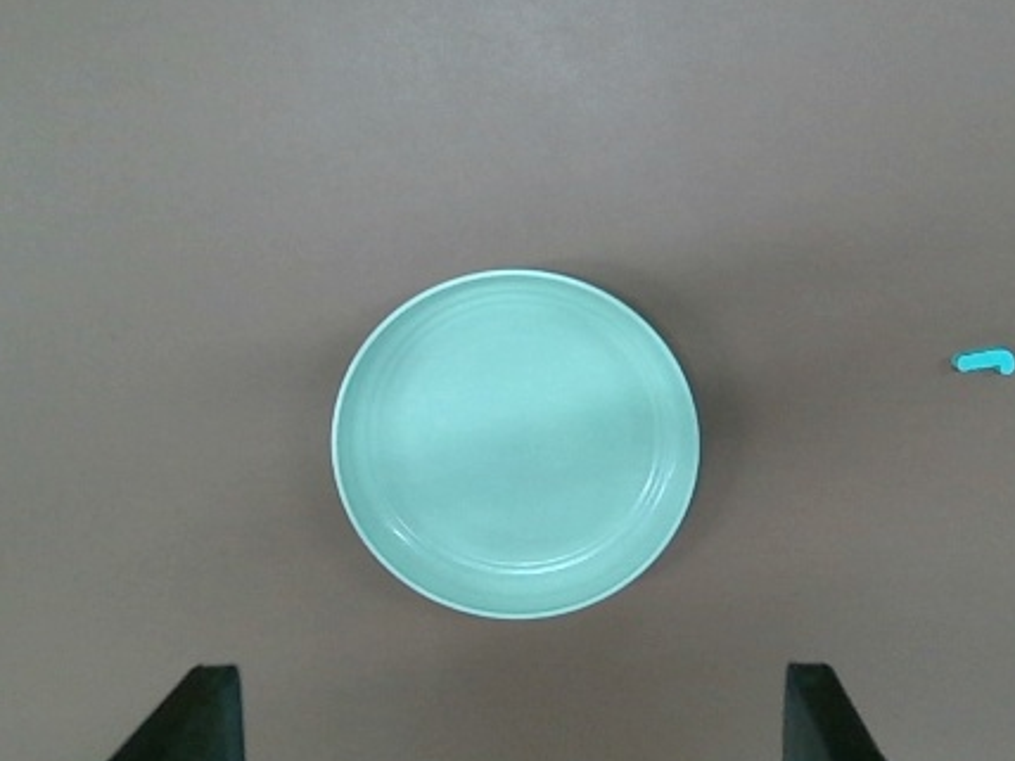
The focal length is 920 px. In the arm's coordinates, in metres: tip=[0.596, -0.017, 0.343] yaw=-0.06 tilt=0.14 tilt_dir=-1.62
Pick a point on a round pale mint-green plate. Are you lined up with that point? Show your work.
Round pale mint-green plate: at (515, 435)
Spot straight below the gripper: (553, 306)
Offset right in the image ≈ -0.024 m
Offset up in the image ≈ -0.074 m
Image right, in the arm's axes = (cos(yaw), sin(yaw)) = (cos(-0.06), sin(-0.06)) = (0.998, -0.060)
Image up, in the arm's axes = (-sin(yaw), cos(yaw)) = (0.060, 0.998)
Move = offset right × image right + offset up × image up = -0.024 × (0.998, -0.060) + (-0.074) × (0.060, 0.998) = (-0.028, -0.072) m
New position = tip + move = (0.596, -0.017) + (-0.028, -0.072) = (0.568, -0.089) m
Distance to move = √((-0.028)² + (-0.072)²) = 0.077 m
Lined up (within 0.02 m)? 0.077 ≥ 0.02, so no
